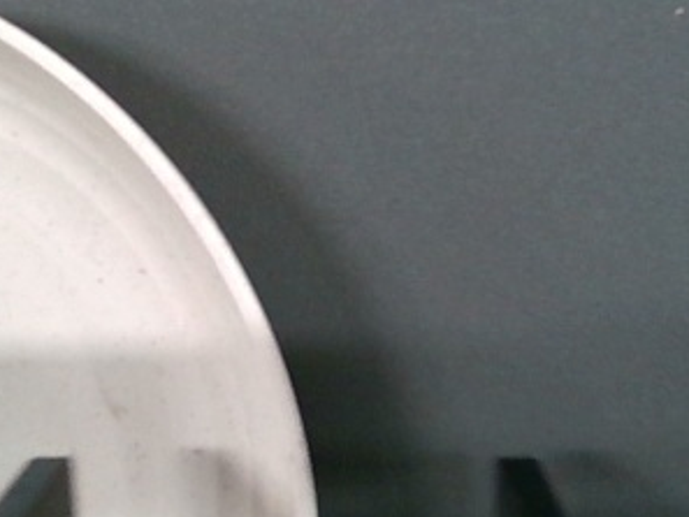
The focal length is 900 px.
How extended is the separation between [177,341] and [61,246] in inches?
1.10

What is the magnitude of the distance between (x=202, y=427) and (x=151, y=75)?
67mm

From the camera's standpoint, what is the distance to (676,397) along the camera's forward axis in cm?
16.1

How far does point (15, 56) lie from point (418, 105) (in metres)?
0.071

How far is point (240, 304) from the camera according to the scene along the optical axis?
0.150m

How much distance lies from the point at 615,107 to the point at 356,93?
4.5 centimetres

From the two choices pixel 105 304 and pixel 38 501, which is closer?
pixel 38 501

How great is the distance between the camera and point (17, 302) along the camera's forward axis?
0.560ft

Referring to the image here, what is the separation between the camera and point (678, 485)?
0.164 meters

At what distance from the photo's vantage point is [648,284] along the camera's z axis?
0.159m

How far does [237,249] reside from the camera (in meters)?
0.171

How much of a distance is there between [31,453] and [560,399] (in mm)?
103

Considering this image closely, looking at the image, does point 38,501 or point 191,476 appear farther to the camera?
point 191,476

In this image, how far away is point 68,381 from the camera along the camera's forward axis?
0.564ft

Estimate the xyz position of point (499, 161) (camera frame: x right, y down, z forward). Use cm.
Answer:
(2.7, -1.7, 15.9)

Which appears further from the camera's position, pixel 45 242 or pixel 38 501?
pixel 45 242

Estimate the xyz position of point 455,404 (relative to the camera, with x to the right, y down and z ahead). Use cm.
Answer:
(2.0, 2.7, 16.9)

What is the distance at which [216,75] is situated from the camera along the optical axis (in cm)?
16.6

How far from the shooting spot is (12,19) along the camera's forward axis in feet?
0.562

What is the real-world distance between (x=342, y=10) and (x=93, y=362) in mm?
80

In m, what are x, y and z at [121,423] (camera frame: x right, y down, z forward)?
(-0.042, 0.031, 0.171)
